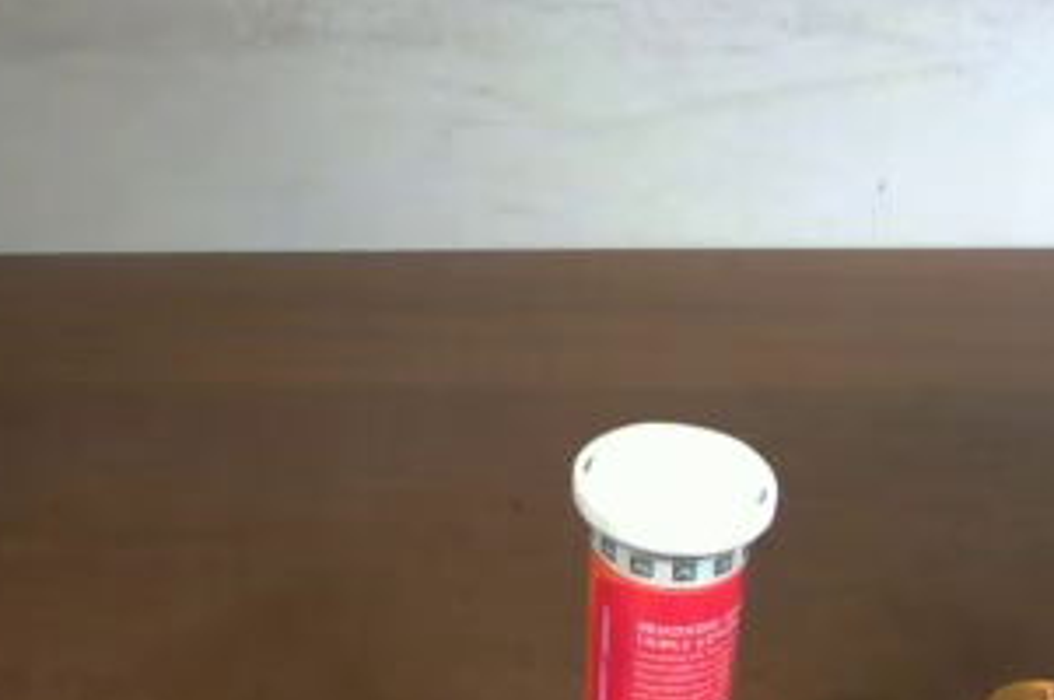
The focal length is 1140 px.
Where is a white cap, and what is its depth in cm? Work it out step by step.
Position in the image: (670, 484)
Edges: (576, 490), (775, 490)
Apparent span = 775 - 576 = 199 px
Real span ≈ 3.2 cm
Distance = focal length · real span / apparent span = 1140 · 3.2 / 199 = 18.3 cm
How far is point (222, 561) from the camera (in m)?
0.407
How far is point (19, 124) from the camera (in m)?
0.631
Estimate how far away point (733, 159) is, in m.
0.588
